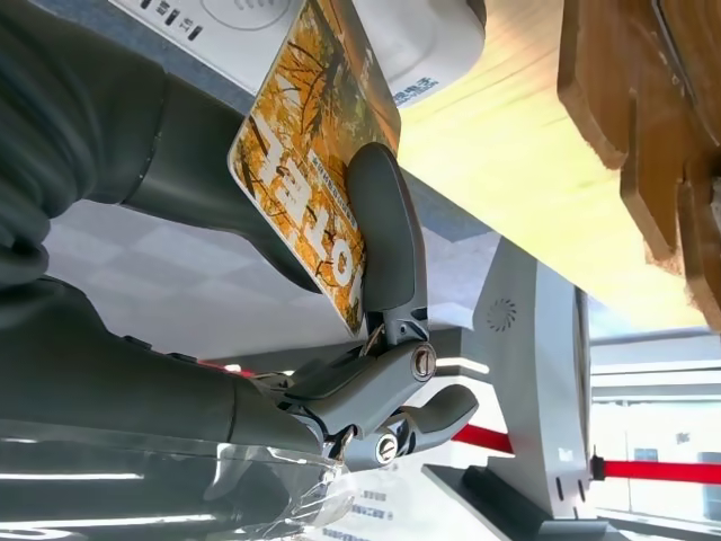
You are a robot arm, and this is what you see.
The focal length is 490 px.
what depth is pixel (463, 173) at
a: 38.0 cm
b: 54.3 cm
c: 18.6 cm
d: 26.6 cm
d: 26.6 cm
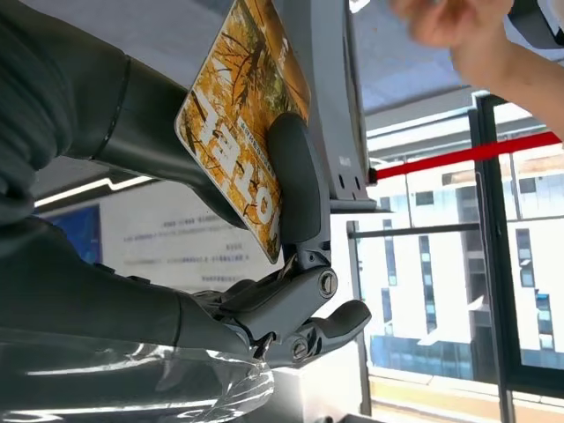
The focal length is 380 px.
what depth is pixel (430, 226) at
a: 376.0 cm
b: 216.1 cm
a: 376.0 cm
